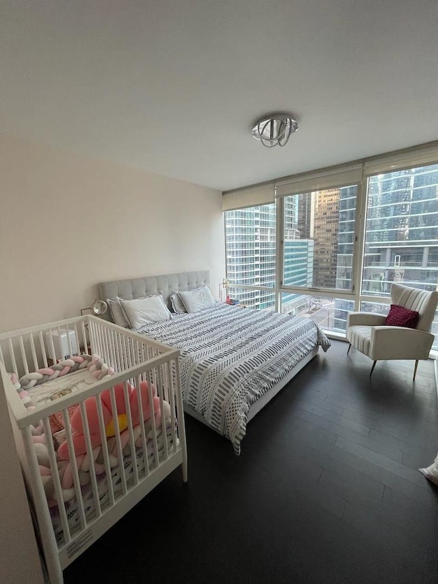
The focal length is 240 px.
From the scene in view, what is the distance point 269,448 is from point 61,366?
1.77 meters

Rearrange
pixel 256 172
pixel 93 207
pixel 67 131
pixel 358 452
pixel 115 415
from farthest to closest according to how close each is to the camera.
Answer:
pixel 256 172, pixel 93 207, pixel 67 131, pixel 358 452, pixel 115 415

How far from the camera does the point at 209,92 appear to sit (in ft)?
5.57

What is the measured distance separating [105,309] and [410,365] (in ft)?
12.3

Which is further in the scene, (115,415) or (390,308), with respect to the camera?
(390,308)

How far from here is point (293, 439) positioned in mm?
1795

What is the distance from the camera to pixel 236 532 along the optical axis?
1.22m

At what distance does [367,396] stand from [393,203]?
2459 mm

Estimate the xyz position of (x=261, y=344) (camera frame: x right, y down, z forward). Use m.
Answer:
(0.41, 0.51, 2.31)

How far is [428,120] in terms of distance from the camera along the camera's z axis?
2.17 m

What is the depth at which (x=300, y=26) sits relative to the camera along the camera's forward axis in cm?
122

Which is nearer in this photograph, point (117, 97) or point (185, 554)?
point (185, 554)

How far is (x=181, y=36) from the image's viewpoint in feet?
4.14

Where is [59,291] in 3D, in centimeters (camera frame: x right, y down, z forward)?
(-179, -1, 263)

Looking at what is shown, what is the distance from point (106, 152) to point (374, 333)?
3.56 metres

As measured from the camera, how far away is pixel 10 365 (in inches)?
90.0

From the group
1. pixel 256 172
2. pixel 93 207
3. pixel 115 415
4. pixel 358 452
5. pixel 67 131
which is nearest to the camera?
pixel 115 415

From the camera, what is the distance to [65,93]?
65.1 inches

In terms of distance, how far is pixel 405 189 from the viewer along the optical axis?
2.99m

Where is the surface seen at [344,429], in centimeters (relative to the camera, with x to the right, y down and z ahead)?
(100, 110, 188)

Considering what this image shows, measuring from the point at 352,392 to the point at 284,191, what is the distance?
3.05 metres

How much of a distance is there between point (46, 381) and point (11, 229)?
151 cm

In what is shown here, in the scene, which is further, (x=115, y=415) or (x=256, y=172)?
(x=256, y=172)
